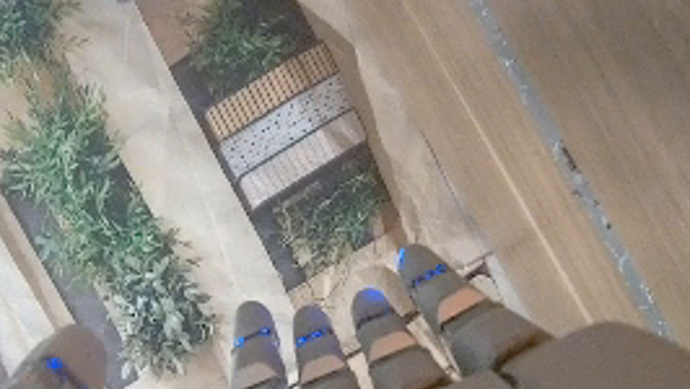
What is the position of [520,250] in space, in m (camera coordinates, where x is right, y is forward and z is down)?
(0.122, 0.414, 0.038)

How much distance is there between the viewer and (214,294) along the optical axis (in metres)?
0.506

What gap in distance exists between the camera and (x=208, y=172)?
501mm

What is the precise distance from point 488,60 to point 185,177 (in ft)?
0.993

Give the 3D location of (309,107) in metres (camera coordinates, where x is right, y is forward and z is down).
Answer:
(-0.031, 0.505, -0.065)

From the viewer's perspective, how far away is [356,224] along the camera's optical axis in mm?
509

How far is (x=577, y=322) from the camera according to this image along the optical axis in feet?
1.250

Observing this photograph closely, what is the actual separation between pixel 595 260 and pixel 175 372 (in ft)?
1.198

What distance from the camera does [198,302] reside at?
1.661 feet

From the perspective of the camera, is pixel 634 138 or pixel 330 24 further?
pixel 330 24

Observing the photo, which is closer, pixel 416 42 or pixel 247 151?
pixel 416 42

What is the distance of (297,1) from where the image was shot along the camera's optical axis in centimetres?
50.9

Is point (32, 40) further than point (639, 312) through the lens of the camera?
Yes

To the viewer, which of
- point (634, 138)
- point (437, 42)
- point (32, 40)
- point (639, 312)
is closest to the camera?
point (634, 138)

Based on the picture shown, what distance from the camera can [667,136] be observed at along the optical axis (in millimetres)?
179

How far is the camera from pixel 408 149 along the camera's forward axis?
51.2cm

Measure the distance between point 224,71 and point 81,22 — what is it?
0.400 ft

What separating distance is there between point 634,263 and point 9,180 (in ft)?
1.596

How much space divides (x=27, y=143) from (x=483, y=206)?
385 mm

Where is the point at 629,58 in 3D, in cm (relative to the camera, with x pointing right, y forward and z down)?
(8.1, 17.7, -3.5)

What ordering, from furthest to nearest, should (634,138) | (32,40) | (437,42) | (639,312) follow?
(32,40)
(437,42)
(639,312)
(634,138)

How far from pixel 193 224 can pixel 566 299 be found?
0.307 meters

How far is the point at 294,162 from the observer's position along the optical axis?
50.5 centimetres
